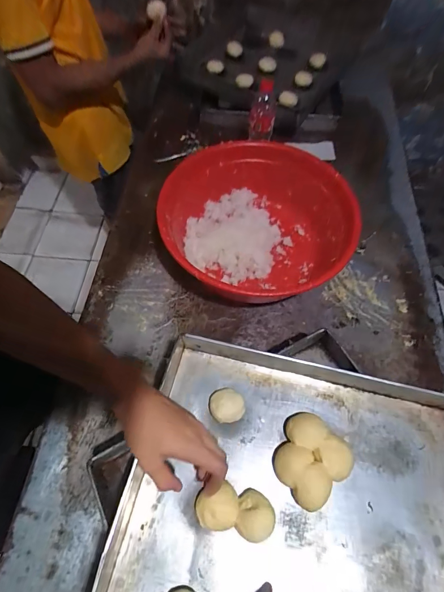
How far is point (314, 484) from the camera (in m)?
0.45
